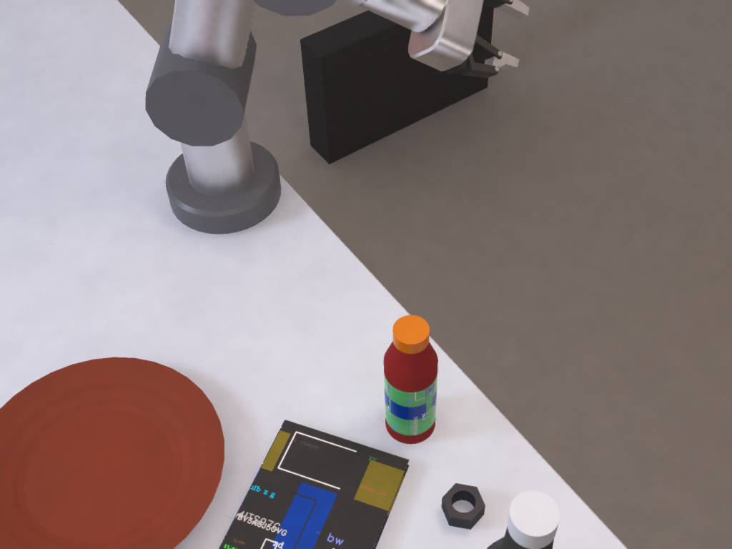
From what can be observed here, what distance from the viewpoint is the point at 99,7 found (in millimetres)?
1350

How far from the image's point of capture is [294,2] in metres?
0.80

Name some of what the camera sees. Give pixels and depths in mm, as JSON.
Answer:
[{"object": "bottle", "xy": [410, 382], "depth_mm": 810}, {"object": "nut", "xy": [466, 495], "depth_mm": 840}]

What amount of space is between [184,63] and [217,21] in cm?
5.7

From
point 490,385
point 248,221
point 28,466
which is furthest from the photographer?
point 490,385

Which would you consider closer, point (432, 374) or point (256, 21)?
point (432, 374)

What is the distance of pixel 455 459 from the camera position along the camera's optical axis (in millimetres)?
873

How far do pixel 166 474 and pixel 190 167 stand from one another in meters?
0.34

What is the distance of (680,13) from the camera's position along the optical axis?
8.147 ft

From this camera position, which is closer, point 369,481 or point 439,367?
point 369,481

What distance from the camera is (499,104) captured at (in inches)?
89.42

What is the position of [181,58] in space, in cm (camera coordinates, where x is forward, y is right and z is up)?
(91.6, -17.3, 20.2)

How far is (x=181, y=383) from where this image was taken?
91.3 centimetres

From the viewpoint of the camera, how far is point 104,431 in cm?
89.9

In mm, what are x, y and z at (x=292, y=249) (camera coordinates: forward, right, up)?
(1045, -78, 27)

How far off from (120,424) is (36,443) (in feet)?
0.25

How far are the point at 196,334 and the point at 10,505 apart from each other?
23.5cm

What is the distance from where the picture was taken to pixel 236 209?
103.8 cm
